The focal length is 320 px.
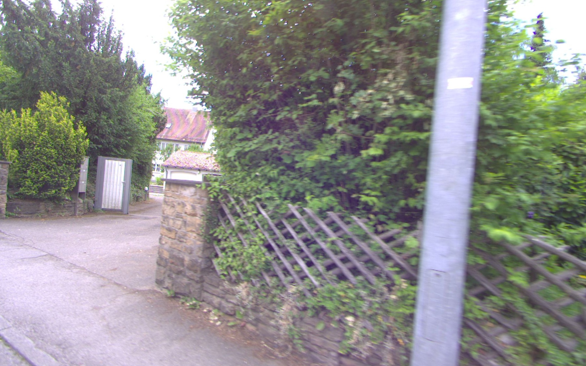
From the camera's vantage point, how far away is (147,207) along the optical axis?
1444cm

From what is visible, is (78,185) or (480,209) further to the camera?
(78,185)

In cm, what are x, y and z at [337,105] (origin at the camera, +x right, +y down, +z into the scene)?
(40, -67, 288)

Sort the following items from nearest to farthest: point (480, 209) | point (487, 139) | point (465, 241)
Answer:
point (465, 241) → point (480, 209) → point (487, 139)

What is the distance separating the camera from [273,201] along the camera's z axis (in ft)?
10.3

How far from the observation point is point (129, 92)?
11789mm

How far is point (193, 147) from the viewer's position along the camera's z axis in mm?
38725

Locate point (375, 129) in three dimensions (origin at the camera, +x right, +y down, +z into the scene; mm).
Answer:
(833, -516, 3244)

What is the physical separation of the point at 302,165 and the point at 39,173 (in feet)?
26.4

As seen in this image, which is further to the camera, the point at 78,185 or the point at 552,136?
the point at 78,185

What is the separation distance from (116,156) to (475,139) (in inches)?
536

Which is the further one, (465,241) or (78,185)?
(78,185)

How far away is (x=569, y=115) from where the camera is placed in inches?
85.7

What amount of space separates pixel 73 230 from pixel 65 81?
5315 millimetres

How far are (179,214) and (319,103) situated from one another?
2.04 metres

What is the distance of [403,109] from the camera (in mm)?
2372

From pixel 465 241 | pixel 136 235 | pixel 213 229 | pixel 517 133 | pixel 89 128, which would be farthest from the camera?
pixel 89 128

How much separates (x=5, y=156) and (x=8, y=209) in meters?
1.42

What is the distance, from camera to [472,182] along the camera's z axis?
6.24ft

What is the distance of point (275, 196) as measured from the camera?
3112 millimetres

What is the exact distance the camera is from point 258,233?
3.44 m

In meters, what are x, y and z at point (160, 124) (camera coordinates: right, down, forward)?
(-7.06, -3.01, 17.23)

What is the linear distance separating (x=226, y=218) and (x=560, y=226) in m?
4.26
